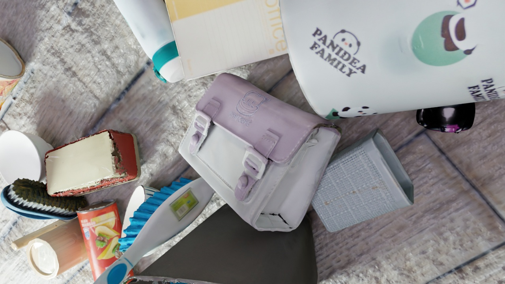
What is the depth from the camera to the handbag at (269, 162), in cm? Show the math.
Edge pixels: (190, 124), (317, 188)
Real size parallel to the image plane ≈ 18.6 cm
Size in pixels = √((317 − 190)² + (188 − 124)²) = 142 px
Focal length ≈ 360 px
Depth = focal length × real size ÷ size in pixels = 360 × 18.6 ÷ 142 = 47.2 cm
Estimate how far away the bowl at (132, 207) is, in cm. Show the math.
Edge pixels: (146, 186), (143, 257)
Real size parallel to the image plane ≈ 11.8 cm
Size in pixels = √((146 − 143)² + (257 − 186)²) = 71 px
Depth = focal length × real size ÷ size in pixels = 360 × 11.8 ÷ 71 = 59.8 cm
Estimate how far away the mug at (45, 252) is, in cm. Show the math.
Edge pixels: (13, 249), (78, 218)
Real size parallel to the image plane ≈ 13.5 cm
Size in pixels = √((78 − 13)² + (249 − 218)²) = 72 px
Depth = focal length × real size ÷ size in pixels = 360 × 13.5 ÷ 72 = 67.5 cm
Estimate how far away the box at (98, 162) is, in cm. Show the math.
Edge pixels: (46, 175), (138, 149)
Real size parallel to the image plane ≈ 16.5 cm
Size in pixels = √((138 − 46)² + (175 − 149)²) = 96 px
Depth = focal length × real size ÷ size in pixels = 360 × 16.5 ÷ 96 = 61.9 cm
